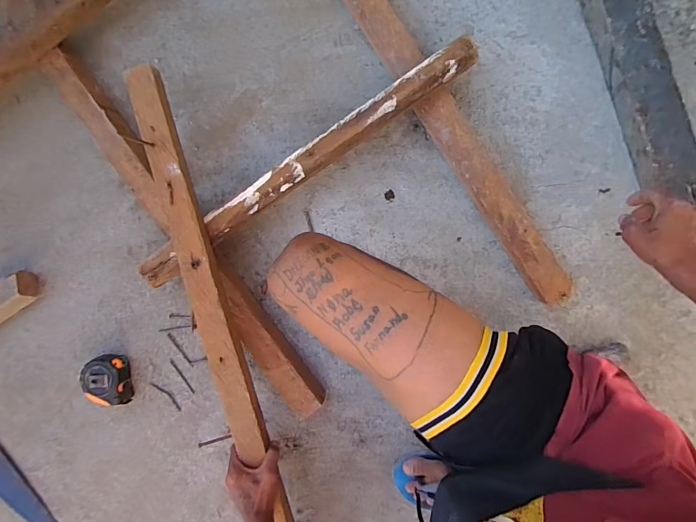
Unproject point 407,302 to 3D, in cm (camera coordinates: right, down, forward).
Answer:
(6.2, 4.4, 40.0)

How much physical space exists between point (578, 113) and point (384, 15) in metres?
0.35

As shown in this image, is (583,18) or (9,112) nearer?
(583,18)

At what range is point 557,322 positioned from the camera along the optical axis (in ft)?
2.08

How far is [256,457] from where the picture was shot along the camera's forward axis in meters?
0.59

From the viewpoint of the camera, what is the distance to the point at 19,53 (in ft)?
1.95

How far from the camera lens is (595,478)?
0.34 metres

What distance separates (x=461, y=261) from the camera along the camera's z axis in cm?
63.8

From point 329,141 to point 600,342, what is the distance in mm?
540

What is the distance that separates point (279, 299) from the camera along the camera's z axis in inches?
17.08

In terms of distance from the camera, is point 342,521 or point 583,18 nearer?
point 583,18

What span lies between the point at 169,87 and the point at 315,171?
332mm

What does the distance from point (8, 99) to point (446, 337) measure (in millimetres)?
920

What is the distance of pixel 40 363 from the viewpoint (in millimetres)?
727

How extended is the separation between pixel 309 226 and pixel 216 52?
35.7 centimetres

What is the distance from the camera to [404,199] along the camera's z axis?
0.64 meters

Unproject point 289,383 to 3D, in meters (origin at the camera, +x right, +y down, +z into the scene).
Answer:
(-0.100, 0.206, 0.635)

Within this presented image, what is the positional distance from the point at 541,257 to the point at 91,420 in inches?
34.22

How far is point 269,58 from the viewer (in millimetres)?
644

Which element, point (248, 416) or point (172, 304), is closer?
point (248, 416)

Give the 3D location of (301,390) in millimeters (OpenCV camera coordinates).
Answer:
(-80, 218, 634)
